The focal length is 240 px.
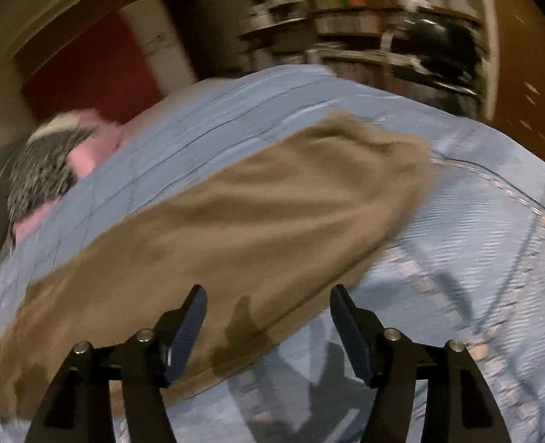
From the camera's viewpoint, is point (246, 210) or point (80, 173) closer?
point (246, 210)

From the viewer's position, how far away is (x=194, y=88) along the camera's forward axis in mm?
2022

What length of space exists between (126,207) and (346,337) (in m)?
0.41

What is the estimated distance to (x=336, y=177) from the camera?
21.2 cm

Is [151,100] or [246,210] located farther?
[151,100]

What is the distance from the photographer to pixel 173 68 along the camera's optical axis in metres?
2.87

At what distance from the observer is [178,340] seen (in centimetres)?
7.1

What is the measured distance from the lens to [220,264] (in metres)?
0.19

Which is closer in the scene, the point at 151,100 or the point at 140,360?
the point at 140,360

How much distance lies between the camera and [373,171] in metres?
0.19

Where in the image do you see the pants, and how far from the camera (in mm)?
(239, 216), 215 mm

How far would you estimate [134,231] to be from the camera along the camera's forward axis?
235mm

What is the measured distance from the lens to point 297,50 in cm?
234.8

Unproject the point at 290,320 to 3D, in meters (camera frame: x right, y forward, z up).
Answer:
(0.012, 0.142, -0.064)

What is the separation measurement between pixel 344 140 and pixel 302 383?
21.7 cm

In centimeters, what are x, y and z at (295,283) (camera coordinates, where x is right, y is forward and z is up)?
(1.6, 15.8, -4.2)

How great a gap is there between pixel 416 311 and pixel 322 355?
0.06 meters

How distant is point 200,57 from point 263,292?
462.6 centimetres
